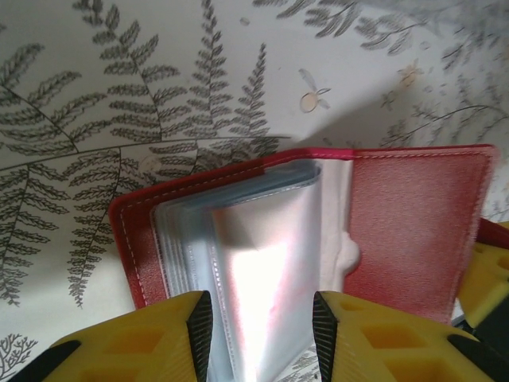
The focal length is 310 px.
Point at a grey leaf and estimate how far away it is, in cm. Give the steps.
Position in the image: (52, 87)
Edge pixels: (32, 103), (70, 72)
Size in the image = sqrt((70 - 32)**2 + (103 - 72)**2) = 49 px
True size ~ 1.3 cm
Distance from the camera = focal length * true size / size in the image = 310 * 1.3 / 49 = 8.2 cm
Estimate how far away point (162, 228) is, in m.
0.104
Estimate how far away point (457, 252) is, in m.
0.141
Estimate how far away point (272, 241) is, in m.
0.117
